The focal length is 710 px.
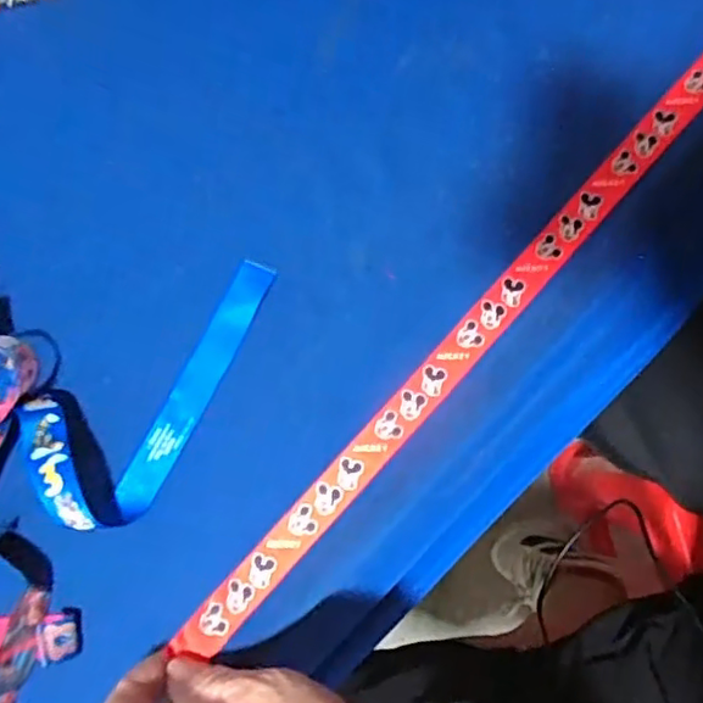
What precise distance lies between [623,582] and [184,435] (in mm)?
534

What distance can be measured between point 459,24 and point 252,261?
185mm

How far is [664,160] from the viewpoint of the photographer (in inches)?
14.59

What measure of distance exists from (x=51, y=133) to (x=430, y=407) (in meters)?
0.28

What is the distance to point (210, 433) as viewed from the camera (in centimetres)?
39.4

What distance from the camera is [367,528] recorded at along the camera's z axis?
1.260 ft

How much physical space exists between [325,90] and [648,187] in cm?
19.2

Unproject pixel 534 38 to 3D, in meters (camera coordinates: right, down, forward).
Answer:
(0.108, -0.183, 0.402)

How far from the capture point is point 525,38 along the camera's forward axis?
1.322ft

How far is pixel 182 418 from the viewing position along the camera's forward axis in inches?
15.60

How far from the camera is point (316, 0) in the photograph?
1.414 feet

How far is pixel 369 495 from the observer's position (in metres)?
0.37

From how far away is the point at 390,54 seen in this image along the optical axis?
41.6cm

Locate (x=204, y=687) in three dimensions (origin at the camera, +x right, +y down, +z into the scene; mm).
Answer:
(-62, 150, 336)

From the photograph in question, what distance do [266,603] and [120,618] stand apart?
0.07m

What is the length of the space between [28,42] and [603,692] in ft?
1.80

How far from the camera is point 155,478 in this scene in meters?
0.39

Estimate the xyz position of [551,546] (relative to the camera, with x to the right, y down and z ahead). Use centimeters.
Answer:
(24.3, 23.4, 83.2)
